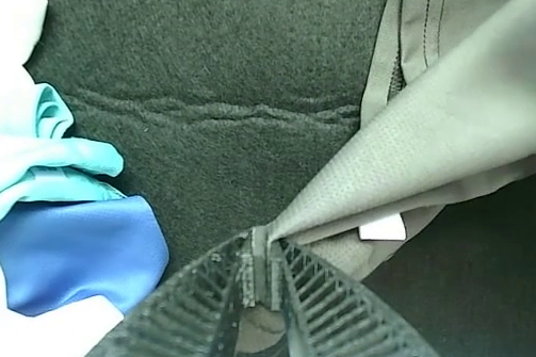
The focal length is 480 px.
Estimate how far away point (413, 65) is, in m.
0.221
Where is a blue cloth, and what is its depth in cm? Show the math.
Location: (62, 254)
Edge pixels: (74, 204), (80, 300)
Size in the image = √((80 − 74)² + (300 − 204)²) = 96 px
Real size ≈ 4.3 cm
Depth = focal length × real size ÷ size in the image = 480 × 4.3 ÷ 96 = 21.5 cm
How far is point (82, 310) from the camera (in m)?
0.199
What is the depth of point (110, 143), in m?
0.234
